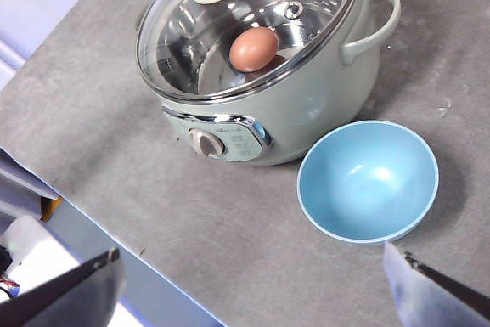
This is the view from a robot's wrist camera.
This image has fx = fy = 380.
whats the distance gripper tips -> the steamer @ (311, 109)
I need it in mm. The distance from the fingertips to the steamer @ (311, 109) is 243 millimeters.
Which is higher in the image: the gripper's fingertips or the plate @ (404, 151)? In the image, the plate @ (404, 151) appears higher than the gripper's fingertips.
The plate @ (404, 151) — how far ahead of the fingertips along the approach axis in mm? In the pointing direction, the distance still to close between the jaws and the plate @ (404, 151) is 216 millimeters.
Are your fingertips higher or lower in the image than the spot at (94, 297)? The fingertips are higher in the image.
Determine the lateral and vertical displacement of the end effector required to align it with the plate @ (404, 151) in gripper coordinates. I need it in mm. The sideways and vertical offset from the gripper's axis to the plate @ (404, 151) is 132 millimeters to the right and 24 millimeters down.
